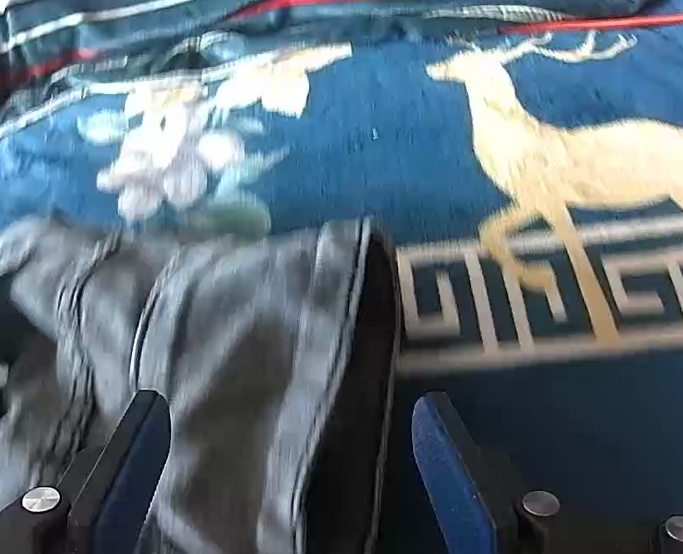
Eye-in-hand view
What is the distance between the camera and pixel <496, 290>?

22.7 cm

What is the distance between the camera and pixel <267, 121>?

33.3 cm

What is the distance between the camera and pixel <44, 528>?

6.2 cm

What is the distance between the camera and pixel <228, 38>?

38.0 cm

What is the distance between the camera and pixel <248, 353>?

17.2 cm

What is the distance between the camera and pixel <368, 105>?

31.4 cm

